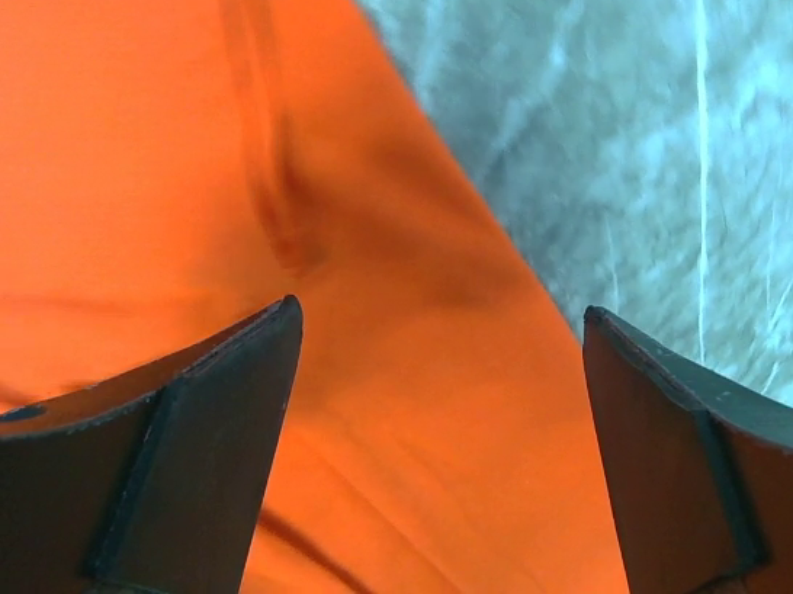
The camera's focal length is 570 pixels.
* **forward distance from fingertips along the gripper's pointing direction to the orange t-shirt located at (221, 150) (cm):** 4.7
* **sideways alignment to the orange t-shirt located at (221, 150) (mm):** left 66
